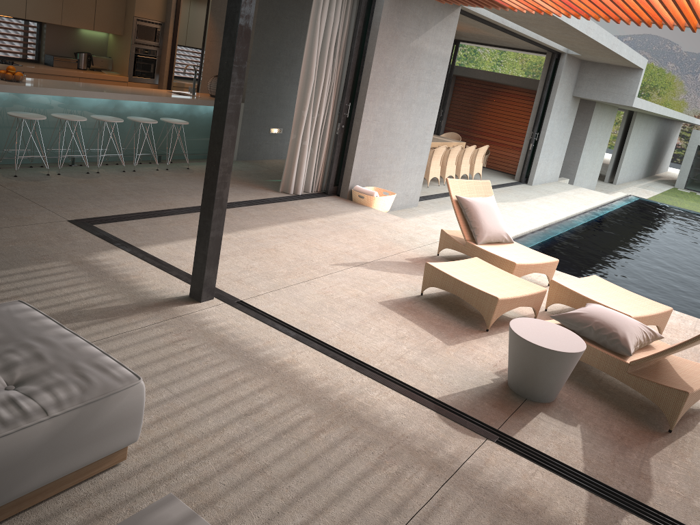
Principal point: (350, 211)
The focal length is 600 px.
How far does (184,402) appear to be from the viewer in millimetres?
3027

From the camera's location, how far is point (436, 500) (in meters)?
2.67

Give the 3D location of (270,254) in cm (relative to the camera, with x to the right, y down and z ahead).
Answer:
(-72, 39, 549)

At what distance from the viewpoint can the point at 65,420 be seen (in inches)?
85.7

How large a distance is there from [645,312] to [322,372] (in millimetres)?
2953

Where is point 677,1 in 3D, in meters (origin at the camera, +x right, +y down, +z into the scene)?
(2.75, -1.77, 5.08)

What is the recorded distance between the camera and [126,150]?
24.9 feet

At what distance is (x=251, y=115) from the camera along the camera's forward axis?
9.43 meters

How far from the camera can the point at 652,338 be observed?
13.9 feet

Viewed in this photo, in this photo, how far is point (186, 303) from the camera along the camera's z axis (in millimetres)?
4130

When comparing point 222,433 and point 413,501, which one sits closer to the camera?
point 413,501

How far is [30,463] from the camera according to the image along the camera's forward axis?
2.10m

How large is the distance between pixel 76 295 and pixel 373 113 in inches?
203

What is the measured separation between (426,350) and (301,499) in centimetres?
182

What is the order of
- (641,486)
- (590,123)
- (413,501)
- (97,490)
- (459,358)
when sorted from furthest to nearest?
(590,123), (459,358), (641,486), (413,501), (97,490)

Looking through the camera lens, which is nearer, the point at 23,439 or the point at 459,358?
the point at 23,439

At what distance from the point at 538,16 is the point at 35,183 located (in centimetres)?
709

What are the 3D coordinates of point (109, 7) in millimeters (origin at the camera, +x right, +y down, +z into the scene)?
(-3761, -3193, 9428)

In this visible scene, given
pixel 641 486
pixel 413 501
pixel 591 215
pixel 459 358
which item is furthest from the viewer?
pixel 591 215

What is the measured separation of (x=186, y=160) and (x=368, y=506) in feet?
20.9

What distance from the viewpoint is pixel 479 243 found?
6095 millimetres

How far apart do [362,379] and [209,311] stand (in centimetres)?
118

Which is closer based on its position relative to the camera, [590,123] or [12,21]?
[12,21]
